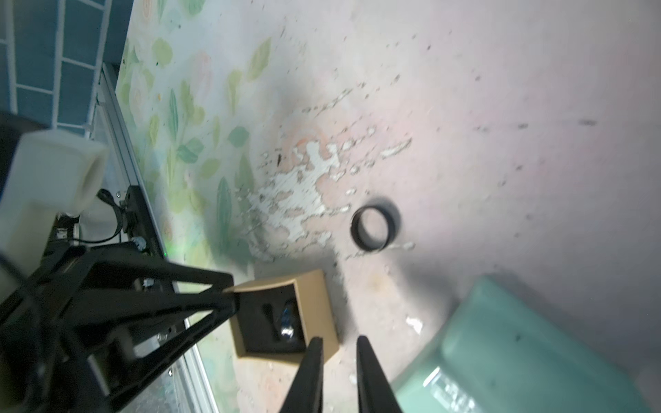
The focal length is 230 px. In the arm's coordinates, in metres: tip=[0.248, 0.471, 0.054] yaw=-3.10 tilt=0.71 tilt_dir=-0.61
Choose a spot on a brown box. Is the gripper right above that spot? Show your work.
Brown box: pixel (308, 283)
Spot straight below the gripper: (375, 308)
Offset right in the image ≈ -0.036 m
Offset up in the image ≈ 0.010 m
Image right, in the arm's axes = (cos(yaw), sin(yaw)) = (cos(-3.10), sin(-3.10)) = (-0.999, -0.042)
Image up, in the arm's axes = (-sin(yaw), cos(yaw)) = (0.042, -0.999)
Move = offset right × image right + offset up × image up = -0.036 × (-0.999, -0.042) + 0.010 × (0.042, -0.999) = (0.036, -0.008) m
New position = tip + move = (0.248, 0.471) + (0.036, -0.008) = (0.284, 0.463) m
Length of the move = √(0.036² + (-0.008)²) = 0.037 m
Lined up (within 0.02 m)? 0.037 ≥ 0.02, so no
